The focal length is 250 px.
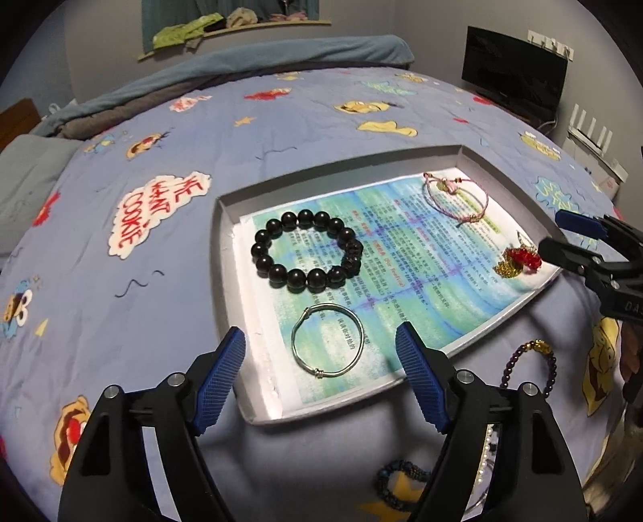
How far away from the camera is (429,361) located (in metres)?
0.081

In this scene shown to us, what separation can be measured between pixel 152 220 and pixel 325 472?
0.292m

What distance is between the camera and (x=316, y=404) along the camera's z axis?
0.127 metres

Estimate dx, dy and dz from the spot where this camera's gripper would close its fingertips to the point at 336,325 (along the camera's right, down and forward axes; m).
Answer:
(0.011, 0.005, 0.029)

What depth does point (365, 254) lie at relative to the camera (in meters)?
0.195

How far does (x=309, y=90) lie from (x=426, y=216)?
548 mm

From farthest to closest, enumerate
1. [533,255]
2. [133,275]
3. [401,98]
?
1. [401,98]
2. [133,275]
3. [533,255]

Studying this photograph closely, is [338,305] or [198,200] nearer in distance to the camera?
[338,305]

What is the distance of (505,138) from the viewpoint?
372 mm

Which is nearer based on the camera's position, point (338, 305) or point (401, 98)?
point (338, 305)

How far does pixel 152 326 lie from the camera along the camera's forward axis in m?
0.160

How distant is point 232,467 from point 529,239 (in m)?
0.322

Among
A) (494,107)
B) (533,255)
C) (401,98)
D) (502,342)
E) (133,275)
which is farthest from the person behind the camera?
(494,107)

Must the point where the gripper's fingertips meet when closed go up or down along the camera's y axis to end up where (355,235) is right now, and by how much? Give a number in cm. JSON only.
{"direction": "up", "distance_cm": 5.9}

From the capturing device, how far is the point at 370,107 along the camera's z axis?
435 millimetres

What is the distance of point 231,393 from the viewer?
0.443 feet

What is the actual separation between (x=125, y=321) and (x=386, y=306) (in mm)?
215

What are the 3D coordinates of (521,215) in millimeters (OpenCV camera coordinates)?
(215, -54, 198)

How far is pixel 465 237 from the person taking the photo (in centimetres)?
20.0

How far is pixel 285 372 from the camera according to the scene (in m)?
0.141

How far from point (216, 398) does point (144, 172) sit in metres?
0.409

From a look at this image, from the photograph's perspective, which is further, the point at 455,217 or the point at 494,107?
the point at 494,107

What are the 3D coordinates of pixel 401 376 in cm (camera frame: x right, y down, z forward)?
(3.8, 5.3, 10.5)

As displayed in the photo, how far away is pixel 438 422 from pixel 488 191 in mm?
273

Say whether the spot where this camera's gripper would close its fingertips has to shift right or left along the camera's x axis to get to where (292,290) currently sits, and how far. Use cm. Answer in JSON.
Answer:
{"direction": "left", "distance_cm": 2.1}

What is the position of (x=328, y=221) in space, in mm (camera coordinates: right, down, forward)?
(6, -37, 206)

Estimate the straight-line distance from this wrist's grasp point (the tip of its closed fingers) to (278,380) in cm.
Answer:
4.4
